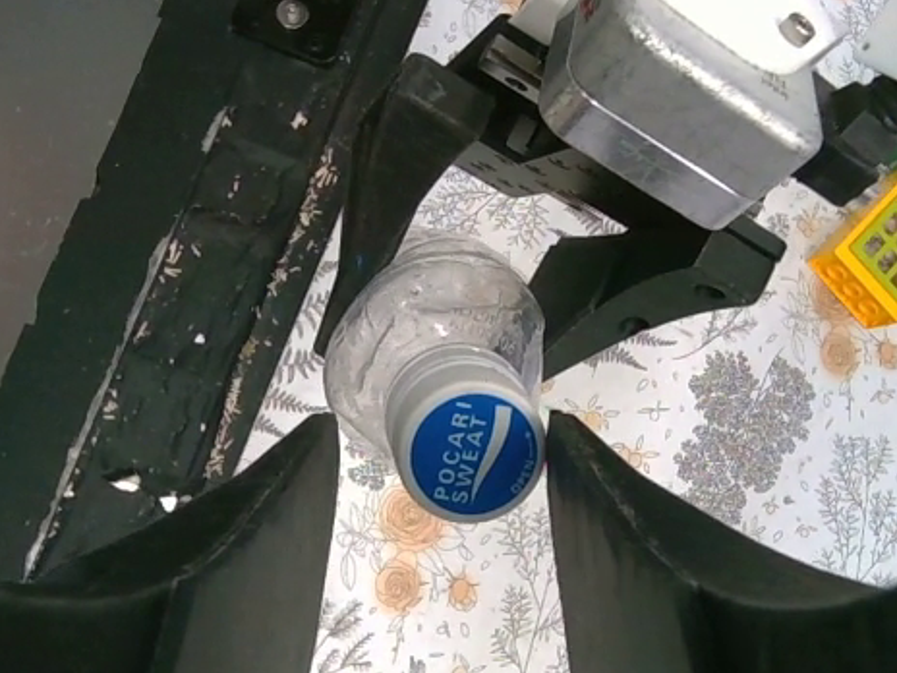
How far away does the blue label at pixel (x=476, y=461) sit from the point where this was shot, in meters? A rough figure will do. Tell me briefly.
The camera is separated from the blue label at pixel (x=476, y=461) by 0.14m.
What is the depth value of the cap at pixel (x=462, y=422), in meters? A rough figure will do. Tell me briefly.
The cap at pixel (x=462, y=422) lies at roughly 0.14m from the camera.
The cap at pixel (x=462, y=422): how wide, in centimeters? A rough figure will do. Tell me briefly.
The breadth of the cap at pixel (x=462, y=422) is about 3cm.
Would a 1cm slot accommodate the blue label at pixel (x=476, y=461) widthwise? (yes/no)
No
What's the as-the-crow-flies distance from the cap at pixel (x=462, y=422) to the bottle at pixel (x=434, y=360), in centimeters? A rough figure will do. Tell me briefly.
Going straight from the cap at pixel (x=462, y=422) to the bottle at pixel (x=434, y=360) covers 2cm.
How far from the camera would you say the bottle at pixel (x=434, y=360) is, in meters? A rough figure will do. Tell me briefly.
The range from the camera to the bottle at pixel (x=434, y=360) is 0.16m.
